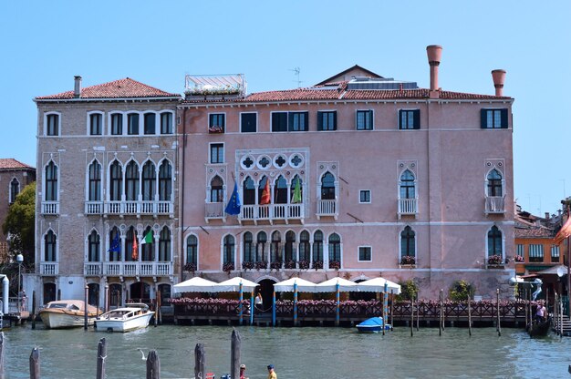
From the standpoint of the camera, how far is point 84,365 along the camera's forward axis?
3170 cm

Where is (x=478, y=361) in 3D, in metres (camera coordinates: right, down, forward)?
(5.80, 5.17, 32.66)

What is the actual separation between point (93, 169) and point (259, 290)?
370 inches

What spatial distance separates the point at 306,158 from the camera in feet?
157

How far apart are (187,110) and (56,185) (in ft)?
22.9

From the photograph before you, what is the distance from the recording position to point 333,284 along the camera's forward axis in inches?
1770

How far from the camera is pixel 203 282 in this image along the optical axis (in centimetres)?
4638

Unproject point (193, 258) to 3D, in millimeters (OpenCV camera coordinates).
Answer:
(-4120, 3095, 48844)

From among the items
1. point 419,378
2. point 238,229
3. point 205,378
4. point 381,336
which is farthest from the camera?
point 238,229

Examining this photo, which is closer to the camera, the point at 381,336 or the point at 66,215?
the point at 381,336

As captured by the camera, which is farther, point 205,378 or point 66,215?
point 66,215

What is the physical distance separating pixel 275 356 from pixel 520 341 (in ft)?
32.1

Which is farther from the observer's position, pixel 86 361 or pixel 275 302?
pixel 275 302

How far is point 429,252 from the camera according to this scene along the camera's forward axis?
154ft

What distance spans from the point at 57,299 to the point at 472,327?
61.5ft

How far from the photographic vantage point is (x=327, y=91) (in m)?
50.2

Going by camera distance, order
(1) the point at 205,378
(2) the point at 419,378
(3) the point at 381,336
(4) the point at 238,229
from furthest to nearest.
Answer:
(4) the point at 238,229, (3) the point at 381,336, (2) the point at 419,378, (1) the point at 205,378

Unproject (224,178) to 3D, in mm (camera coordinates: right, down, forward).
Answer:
(-2718, -511, 48688)

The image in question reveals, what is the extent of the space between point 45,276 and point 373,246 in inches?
592

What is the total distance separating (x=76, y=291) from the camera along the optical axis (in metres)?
49.3

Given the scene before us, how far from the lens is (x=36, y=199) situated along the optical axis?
49781 mm

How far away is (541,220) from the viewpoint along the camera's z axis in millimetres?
78812

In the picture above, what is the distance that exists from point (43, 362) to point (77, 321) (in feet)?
41.3
